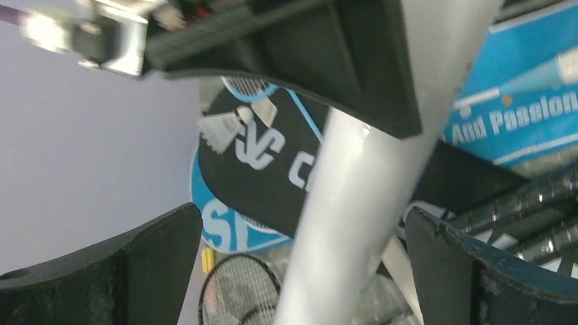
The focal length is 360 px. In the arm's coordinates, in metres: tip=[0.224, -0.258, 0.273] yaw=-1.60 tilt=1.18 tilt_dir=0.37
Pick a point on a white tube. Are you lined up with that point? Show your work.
White tube: at (369, 167)
Spot straight below the gripper: (488, 215)
Gap right in the picture ~ -0.007 m
Gap up in the picture ~ 0.025 m
Picture right, in the arm's axes = (cos(yaw), sin(yaw)) = (cos(-1.60), sin(-1.60)) = (-0.029, -1.000)
Picture up, in the arm's axes = (-sin(yaw), cos(yaw)) = (1.000, -0.029)
Move = gap right * picture right + gap up * picture up = -0.007 * (-0.029, -1.000) + 0.025 * (1.000, -0.029) = (0.025, 0.006) m
New position = tip + move = (0.224, -0.258) + (0.025, 0.006) = (0.249, -0.252) m
Distance to move = sqrt(0.025**2 + 0.006**2) = 0.026 m
Lined up (within 0.02 m)? 0.026 >= 0.02, so no
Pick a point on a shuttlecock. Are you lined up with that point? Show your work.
Shuttlecock: at (219, 127)
Spot straight below the gripper: (488, 215)
Gap right in the picture ~ -0.368 m
Gap up in the picture ~ 0.129 m
Picture right, in the arm's axes = (cos(yaw), sin(yaw)) = (cos(-1.60), sin(-1.60)) = (-0.029, -1.000)
Picture up, in the arm's axes = (-sin(yaw), cos(yaw)) = (1.000, -0.029)
Move = gap right * picture right + gap up * picture up = -0.368 * (-0.029, -1.000) + 0.129 * (1.000, -0.029) = (0.140, 0.364) m
New position = tip + move = (0.224, -0.258) + (0.140, 0.364) = (0.364, 0.106) m
Distance to move = sqrt(0.140**2 + 0.364**2) = 0.390 m
Lined up (within 0.02 m)? 0.390 >= 0.02, so no
